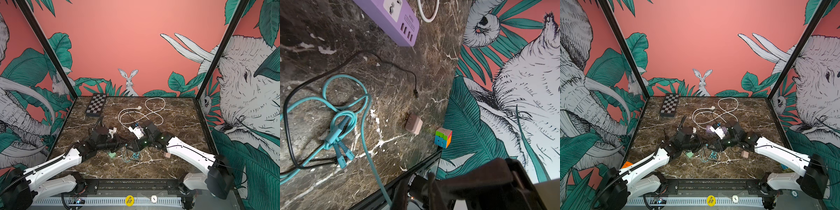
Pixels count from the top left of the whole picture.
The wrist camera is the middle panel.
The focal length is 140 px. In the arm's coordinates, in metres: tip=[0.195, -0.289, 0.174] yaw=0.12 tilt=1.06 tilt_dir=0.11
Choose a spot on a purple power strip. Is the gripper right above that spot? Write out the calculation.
Purple power strip: pixel (408, 30)
Where the gripper would land: (297, 120)
Offset right in the picture ≈ 0.182 m
Offset up in the picture ≈ 0.086 m
Picture right, in the arm's axes = (cos(yaw), sin(yaw)) = (cos(0.12), sin(0.12)) = (0.993, 0.120)
Picture up, in the arm's axes = (-sin(yaw), cos(yaw)) = (-0.120, 0.993)
Move = offset right × picture right + offset up × picture up = 0.182 × (0.993, 0.120) + 0.086 × (-0.120, 0.993) = (0.170, 0.107) m
Goal = tip + move = (0.195, -0.289) + (0.170, 0.107) = (0.365, -0.182) m
Distance to move = √(0.170² + 0.107²) = 0.201 m
Lined up (within 0.02 m)? 0.201 ≥ 0.02, so no
